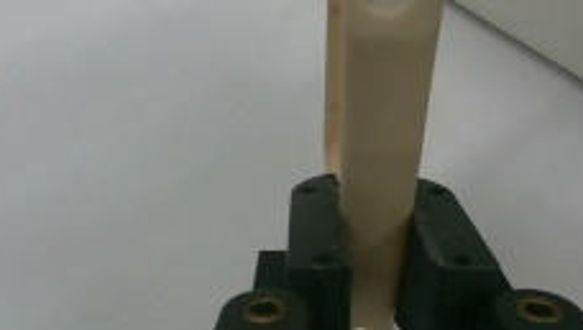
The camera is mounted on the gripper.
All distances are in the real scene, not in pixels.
The distance from the point at (551,62) to the point at (579,16) is 0.037 m.
The camera sees the point at (236,244) at a depth of 0.200 m.
The point at (551,62) sits 0.288 m from the camera.
Judging by eye, the point at (85,57) is 0.256 m from the camera.
